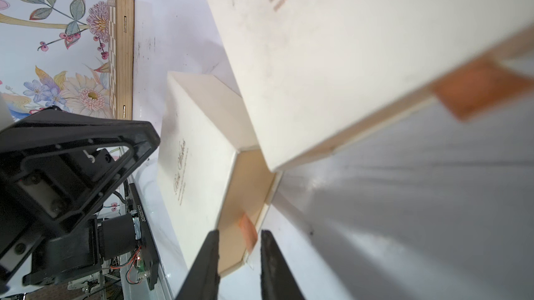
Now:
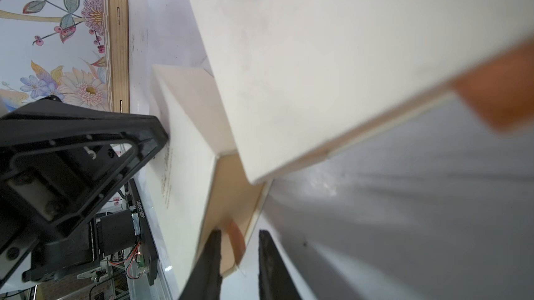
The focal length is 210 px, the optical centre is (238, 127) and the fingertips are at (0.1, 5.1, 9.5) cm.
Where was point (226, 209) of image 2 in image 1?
[239, 202]
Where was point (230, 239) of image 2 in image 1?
[242, 231]
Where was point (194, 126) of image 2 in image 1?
[213, 126]
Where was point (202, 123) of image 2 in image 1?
[221, 123]
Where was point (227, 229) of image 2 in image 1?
[239, 221]
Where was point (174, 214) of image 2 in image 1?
[188, 210]
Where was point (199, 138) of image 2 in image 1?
[219, 136]
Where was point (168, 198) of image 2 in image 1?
[181, 195]
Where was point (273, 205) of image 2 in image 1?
[281, 199]
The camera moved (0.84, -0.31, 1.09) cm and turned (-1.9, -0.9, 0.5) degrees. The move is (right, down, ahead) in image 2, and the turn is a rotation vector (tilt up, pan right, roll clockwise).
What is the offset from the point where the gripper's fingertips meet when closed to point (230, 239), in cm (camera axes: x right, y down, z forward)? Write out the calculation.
In image 1: (242, 231)
Lens distortion: small
With the camera's turn undone = (242, 231) rotated by (1.9, 0.9, -0.5) degrees = (246, 222)
Parallax in y = 222 - 239 = -17 px
Pixels from centre = 222 - 127 = 95 px
Depth = (focal length · move down - pixels from centre · move ahead) / parallax = (210 · (-0.31) - 95 · 1.09) / (-17) = (-65.1 - 103.55) / (-17) = -168.65 / (-17) = 9.9 cm
Right of the camera ≈ -0.3 cm
Down from the camera ≈ 5.0 cm
From the fingertips = (right, down, depth) - fingertips = (-0.3, 5.0, 9.9) - (0.1, 5.1, 9.5) = (-0.4, -0.1, 0.4) cm
Between the fingers? yes
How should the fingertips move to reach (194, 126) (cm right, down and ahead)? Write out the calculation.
In image 1: (213, 126)
Lens distortion: small
With the camera's turn undone = (213, 126) rotated by (1.9, 0.9, -0.5) degrees = (216, 119)
Parallax in x = 216 - 194 = 22 px
Pixels from centre = 216 - 238 = -22 px
Depth = (focal length · move right - pixels from centre · move ahead) / parallax = (210 · 0.84 - (-22) · 1.09) / 22 = (176.4 - (-23.98)) / 22 = 200.38 / 22 = 9.1 cm
Right of the camera = (x - centre x) · depth / focal length = (194 - 238) · 9.1 / 210 = -1.9 cm
Down from the camera = (y - centre y) · depth / focal length = (126 - 127) · 9.1 / 210 = 0.0 cm
From the fingertips = (right, down, depth) - fingertips = (-1.9, 0.0, 9.1) - (0.1, 5.1, 9.5) = (-2.0, -5.1, -0.4) cm
Between the fingers? no
